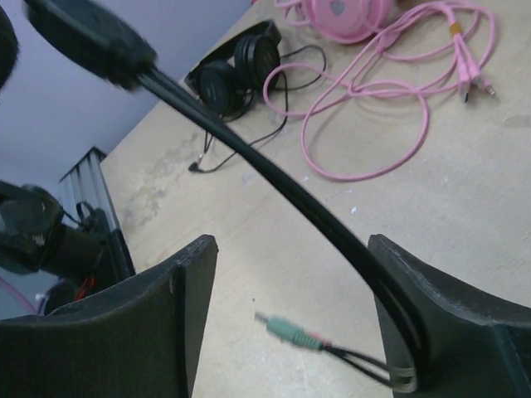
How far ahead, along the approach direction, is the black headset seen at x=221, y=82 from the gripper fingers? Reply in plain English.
For the fingertips to be even with the black headset seen at x=221, y=82, the arm must advance 32.8 cm.
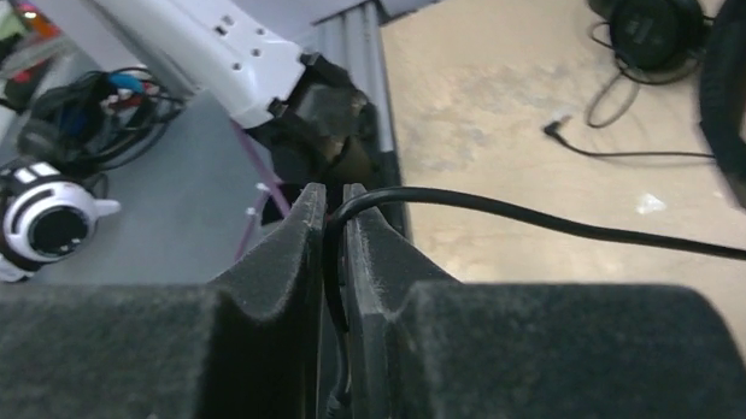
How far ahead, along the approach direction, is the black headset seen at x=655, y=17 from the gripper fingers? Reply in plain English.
For the fingertips to be even with the black headset seen at x=655, y=17, the arm must advance 24.6 cm.
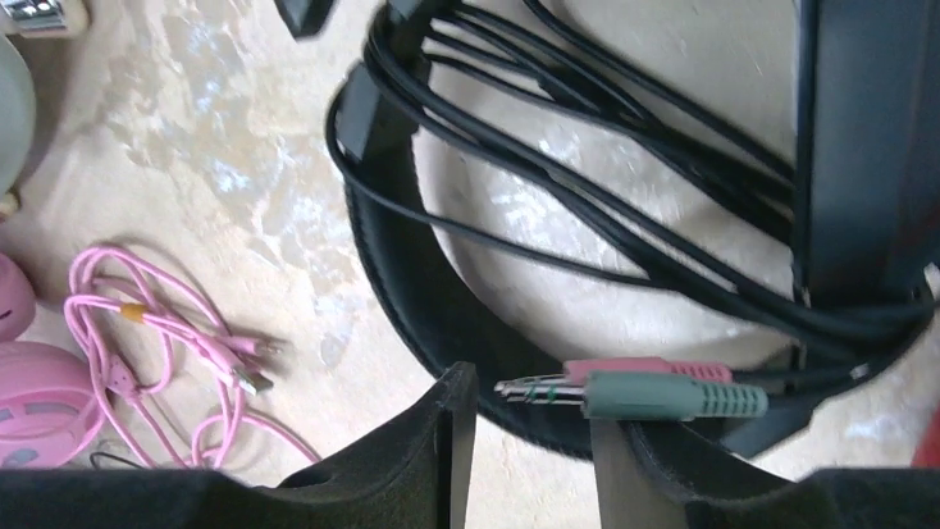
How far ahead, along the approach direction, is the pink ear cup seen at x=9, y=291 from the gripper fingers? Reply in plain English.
For the fingertips to be even with the pink ear cup seen at x=9, y=291, the arm must advance 13.4 cm.
